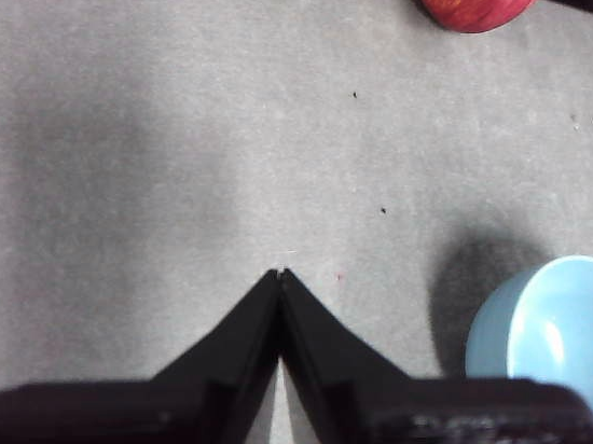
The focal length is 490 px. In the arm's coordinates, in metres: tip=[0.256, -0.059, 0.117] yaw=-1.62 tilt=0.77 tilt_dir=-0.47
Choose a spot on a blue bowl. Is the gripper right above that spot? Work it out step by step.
Blue bowl: pixel (545, 328)
Where the gripper would land: (194, 315)
Error right in the image ≈ 0.222 m
Error up in the image ≈ -0.002 m
Image right, in the arm's axes = (cos(yaw), sin(yaw)) = (cos(-1.62), sin(-1.62)) = (-0.049, -0.999)
Image up, in the arm's axes = (-sin(yaw), cos(yaw)) = (0.999, -0.049)
Move = error right · image right + error up · image up = 0.222 · (-0.049, -0.999) + (-0.002) · (0.999, -0.049) = (-0.013, -0.222) m
Target = tip + move = (0.256, -0.059) + (-0.013, -0.222) = (0.243, -0.281) m
Length of the move = √((-0.013)² + (-0.222)²) = 0.222 m
Lined up (within 0.02 m)? 0.222 ≥ 0.02, so no
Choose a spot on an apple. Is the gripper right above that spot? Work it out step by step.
Apple: pixel (466, 4)
Where the gripper would land: (194, 315)
Error right in the image ≈ 0.152 m
Error up in the image ≈ 0.187 m
Image right, in the arm's axes = (cos(yaw), sin(yaw)) = (cos(-1.62), sin(-1.62)) = (-0.049, -0.999)
Image up, in the arm's axes = (-sin(yaw), cos(yaw)) = (0.999, -0.049)
Move = error right · image right + error up · image up = 0.152 · (-0.049, -0.999) + 0.187 · (0.999, -0.049) = (0.179, -0.161) m
Target = tip + move = (0.256, -0.059) + (0.179, -0.161) = (0.435, -0.220) m
Length of the move = √(0.179² + (-0.161)²) = 0.241 m
Lined up (within 0.02 m)? 0.241 ≥ 0.02, so no
